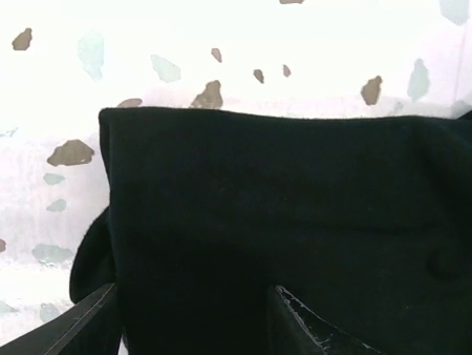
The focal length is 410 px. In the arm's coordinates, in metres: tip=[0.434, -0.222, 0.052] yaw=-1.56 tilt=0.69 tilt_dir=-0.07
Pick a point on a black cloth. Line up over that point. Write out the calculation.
Black cloth: pixel (402, 225)
Going straight down, the gripper lands at: (193, 280)
Offset right in the image: about 0.090 m
Offset up in the image: about 0.021 m
Image right, in the arm's axes = (cos(yaw), sin(yaw)) = (cos(-1.56), sin(-1.56)) = (0.011, -1.000)
Image up, in the arm's axes = (-sin(yaw), cos(yaw)) = (1.000, 0.011)
Move = offset right * image right + offset up * image up = 0.090 * (0.011, -1.000) + 0.021 * (1.000, 0.011) = (0.022, -0.090) m
Target = tip + move = (0.434, -0.222) + (0.022, -0.090) = (0.456, -0.312) m
Length of the move = sqrt(0.022^2 + (-0.090)^2) = 0.093 m
Lined up before the move (within 0.02 m)? 0.093 >= 0.02, so no
